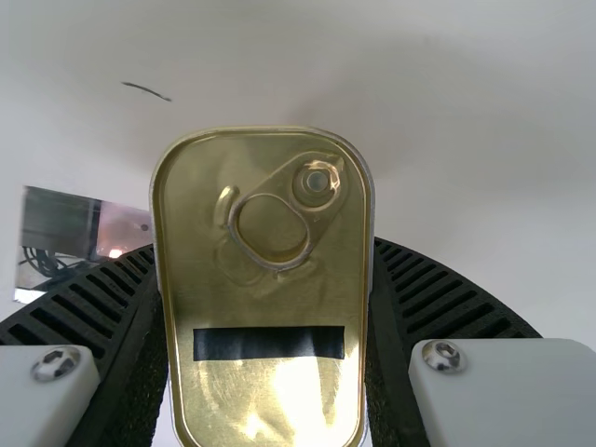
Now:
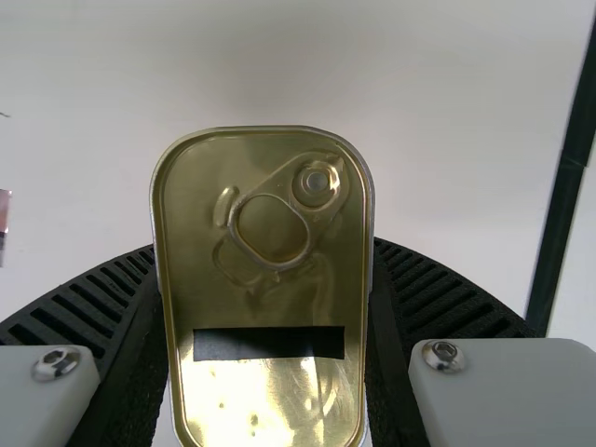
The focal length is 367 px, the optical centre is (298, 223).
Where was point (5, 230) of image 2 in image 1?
hidden
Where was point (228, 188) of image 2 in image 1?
moved
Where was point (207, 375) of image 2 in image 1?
moved
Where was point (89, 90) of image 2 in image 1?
[318, 67]
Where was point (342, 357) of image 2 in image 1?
moved
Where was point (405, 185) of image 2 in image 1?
out of view
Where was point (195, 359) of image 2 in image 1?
moved
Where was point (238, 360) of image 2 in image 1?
moved
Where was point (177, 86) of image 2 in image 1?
[454, 68]
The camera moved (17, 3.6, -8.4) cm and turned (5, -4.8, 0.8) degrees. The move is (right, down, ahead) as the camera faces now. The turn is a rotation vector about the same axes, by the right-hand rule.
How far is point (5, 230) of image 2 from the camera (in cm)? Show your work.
Same point in image 1: hidden, so can't triangulate
Depth ~ 26.9 cm
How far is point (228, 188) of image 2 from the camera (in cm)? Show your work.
Same point in image 1: it moved, so can't triangulate
Depth ~ 8.8 cm
